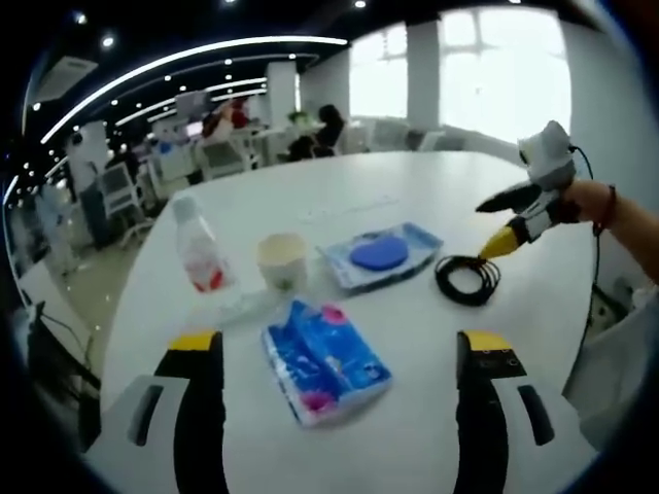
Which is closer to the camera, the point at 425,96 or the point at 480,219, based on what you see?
the point at 480,219

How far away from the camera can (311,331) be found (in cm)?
22.1

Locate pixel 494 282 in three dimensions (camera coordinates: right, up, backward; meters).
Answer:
(0.255, -0.068, -0.287)

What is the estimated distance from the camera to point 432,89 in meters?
2.185

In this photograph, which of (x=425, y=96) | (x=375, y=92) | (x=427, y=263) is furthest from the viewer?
(x=375, y=92)

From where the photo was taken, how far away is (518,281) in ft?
0.964

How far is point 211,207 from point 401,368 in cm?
64.8

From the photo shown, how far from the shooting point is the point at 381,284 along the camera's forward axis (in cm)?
31.9

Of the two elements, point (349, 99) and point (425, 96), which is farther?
point (349, 99)

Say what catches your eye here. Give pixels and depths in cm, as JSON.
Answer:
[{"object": "white table", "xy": [412, 196], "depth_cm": 61.3}, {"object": "paper cup", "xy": [282, 259], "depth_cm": 26.0}]

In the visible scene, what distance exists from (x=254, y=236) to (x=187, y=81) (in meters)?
6.194

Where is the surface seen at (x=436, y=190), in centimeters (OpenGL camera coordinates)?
(31.8, 16.3, -65.1)

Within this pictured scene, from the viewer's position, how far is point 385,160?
100.7 centimetres

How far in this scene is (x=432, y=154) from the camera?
122.5 centimetres

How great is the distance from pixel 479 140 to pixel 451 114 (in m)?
0.530

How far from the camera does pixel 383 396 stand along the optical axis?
7.02 inches

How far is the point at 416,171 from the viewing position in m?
0.851

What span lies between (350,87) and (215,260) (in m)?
4.743
